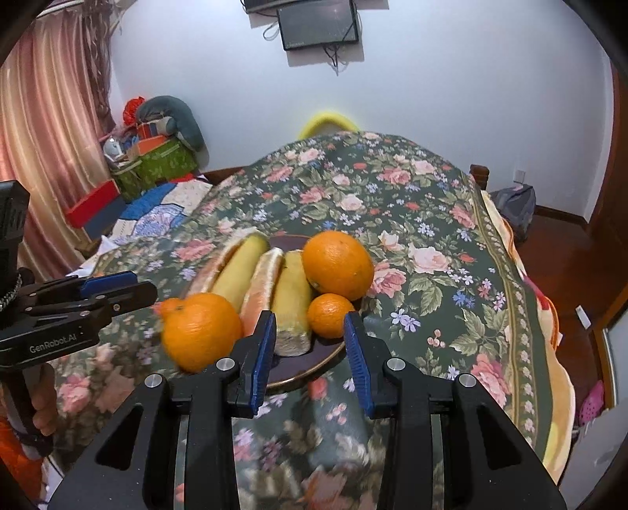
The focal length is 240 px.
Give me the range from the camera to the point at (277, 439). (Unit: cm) approximately 13.9 cm
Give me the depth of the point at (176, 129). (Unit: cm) approximately 129.0 cm
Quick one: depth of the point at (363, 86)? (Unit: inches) approximately 40.8 in
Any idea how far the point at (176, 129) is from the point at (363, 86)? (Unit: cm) approximately 120.8 cm
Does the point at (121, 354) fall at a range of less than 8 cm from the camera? no
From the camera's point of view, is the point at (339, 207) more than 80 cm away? no
